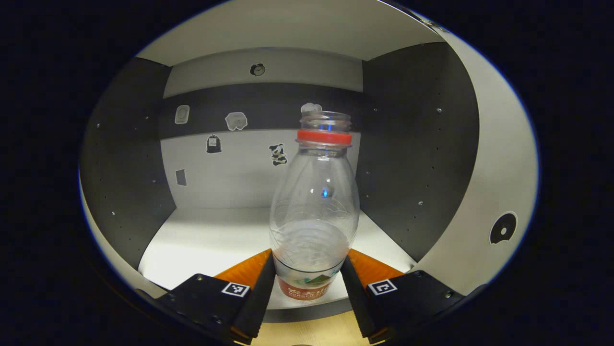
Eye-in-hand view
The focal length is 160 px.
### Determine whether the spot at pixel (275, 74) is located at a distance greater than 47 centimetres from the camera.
no

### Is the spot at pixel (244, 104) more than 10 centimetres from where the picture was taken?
yes

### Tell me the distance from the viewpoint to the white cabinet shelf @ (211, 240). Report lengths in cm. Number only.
22.5

